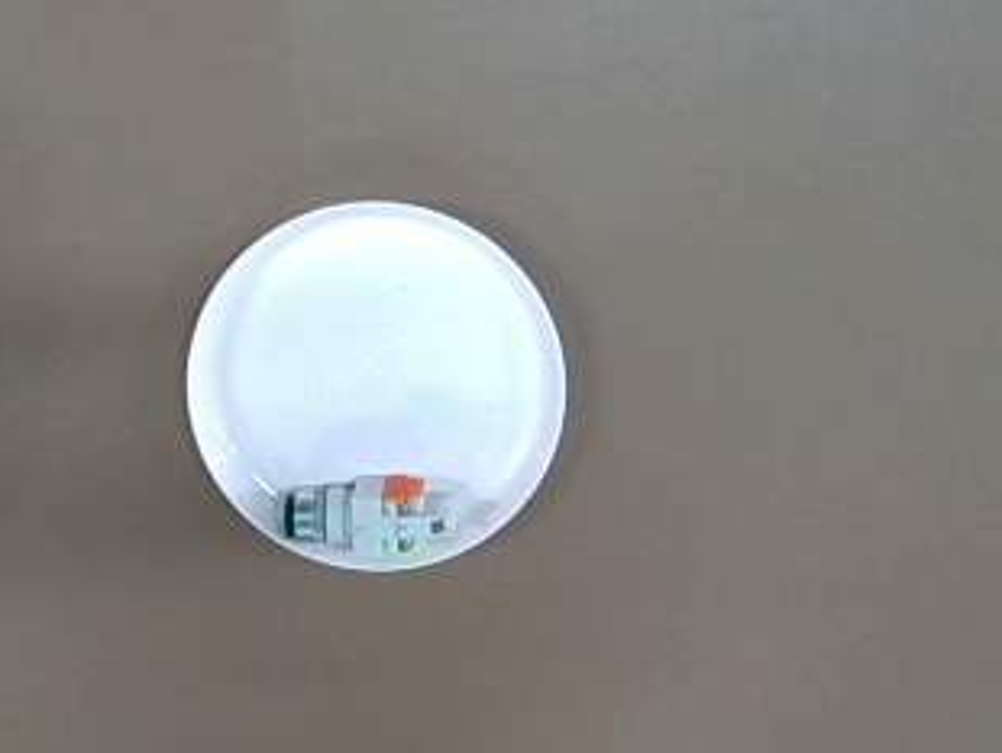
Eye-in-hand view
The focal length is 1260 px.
Edge to edge, the pink plate spans 0.183 metres.
From the lens, the pink plate is about 0.613 metres away.
